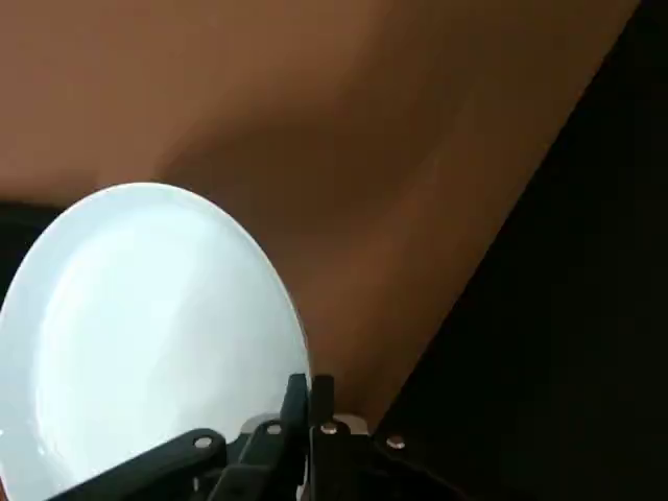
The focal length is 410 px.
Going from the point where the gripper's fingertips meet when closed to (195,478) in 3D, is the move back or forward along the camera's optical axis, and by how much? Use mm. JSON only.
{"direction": "back", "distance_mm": 59}

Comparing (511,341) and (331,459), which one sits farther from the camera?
(511,341)

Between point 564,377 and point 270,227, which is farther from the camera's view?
point 564,377

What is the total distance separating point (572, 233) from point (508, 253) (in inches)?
3.17

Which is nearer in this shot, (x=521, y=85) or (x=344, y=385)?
(x=521, y=85)

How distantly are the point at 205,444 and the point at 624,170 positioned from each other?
0.471m

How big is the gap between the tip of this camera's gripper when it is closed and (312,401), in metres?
0.030

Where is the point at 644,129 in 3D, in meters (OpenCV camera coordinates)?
(0.309, -0.122, 0.401)

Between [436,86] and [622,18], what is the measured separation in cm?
23.7

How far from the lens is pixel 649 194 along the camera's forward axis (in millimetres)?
391

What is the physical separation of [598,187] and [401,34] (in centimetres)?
27.6

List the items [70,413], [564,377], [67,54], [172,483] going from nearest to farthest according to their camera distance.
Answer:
[172,483]
[70,413]
[67,54]
[564,377]

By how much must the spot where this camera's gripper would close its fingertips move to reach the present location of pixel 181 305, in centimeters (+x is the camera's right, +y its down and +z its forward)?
(-5.7, -3.2, 1.5)

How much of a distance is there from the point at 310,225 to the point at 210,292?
22.2 cm

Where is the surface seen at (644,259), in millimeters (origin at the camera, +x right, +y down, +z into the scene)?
(301, 7, 390)

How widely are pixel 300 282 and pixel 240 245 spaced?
261mm

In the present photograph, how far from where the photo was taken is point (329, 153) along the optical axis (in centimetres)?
34.7

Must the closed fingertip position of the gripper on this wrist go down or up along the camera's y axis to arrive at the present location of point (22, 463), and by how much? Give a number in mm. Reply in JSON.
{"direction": "down", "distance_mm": 40}

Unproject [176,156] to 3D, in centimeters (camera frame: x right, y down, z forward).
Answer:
(-11.4, -6.9, 28.9)

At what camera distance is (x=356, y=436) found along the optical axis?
105mm

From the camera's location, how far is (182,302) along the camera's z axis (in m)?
0.170

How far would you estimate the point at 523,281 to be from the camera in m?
0.491

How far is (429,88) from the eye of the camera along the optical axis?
14.07 inches

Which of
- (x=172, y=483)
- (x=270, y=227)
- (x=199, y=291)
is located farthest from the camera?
(x=270, y=227)

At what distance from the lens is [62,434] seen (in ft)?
0.621

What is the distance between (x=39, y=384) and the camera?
0.191 meters

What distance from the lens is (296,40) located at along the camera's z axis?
0.928 feet
